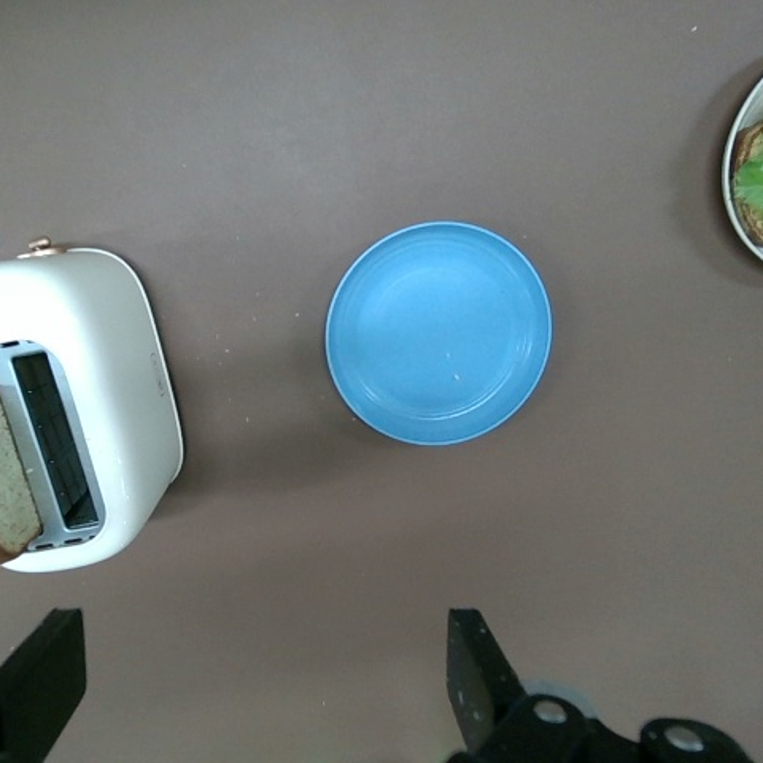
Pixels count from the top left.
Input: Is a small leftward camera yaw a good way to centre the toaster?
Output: Yes.
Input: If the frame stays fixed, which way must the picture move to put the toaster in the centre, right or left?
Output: Right.
